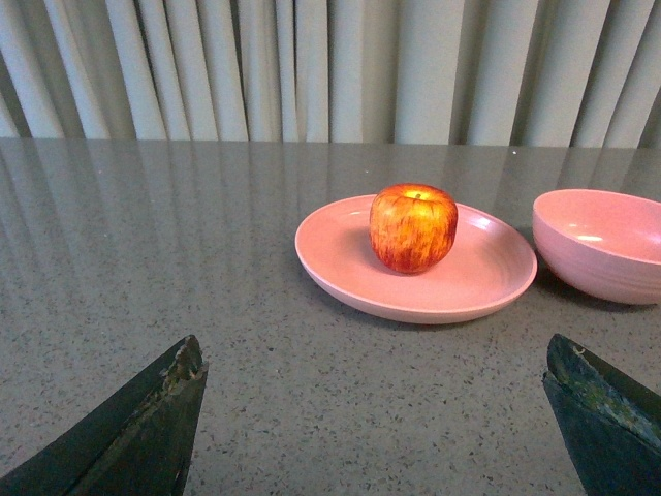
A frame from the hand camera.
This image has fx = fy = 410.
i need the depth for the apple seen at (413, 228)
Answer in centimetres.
~30.2 cm
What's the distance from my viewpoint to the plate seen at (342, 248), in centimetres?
~36.9 cm
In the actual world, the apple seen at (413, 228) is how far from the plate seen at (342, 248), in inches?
~3.3 in
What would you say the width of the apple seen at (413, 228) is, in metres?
~0.066 m
